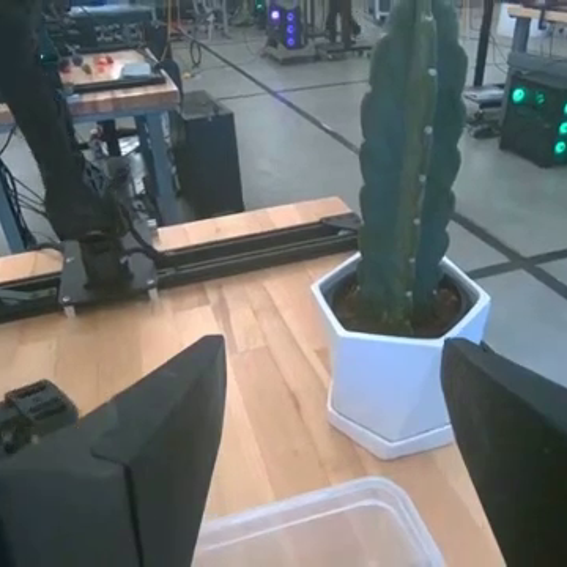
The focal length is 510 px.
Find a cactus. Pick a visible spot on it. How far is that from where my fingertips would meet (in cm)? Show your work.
Where the fingertips would meet: at (340, 369), depth ≈ 10.9 cm
Cactus: at (413, 107), depth ≈ 31.9 cm
Forward = object depth - fingertip depth = 31.9 - 10.9 = 21.0 cm
Right of the fingertips ≈ 6.6 cm
Down from the fingertips ≈ -12.7 cm
Distance = sqrt(forward^2 + right^2 + down^2) = sqrt(21.0^2 + 6.6^2 + (-12.7)^2) = 25.4 cm
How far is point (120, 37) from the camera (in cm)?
252.8
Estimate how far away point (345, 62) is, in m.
5.96
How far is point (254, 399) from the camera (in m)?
0.51
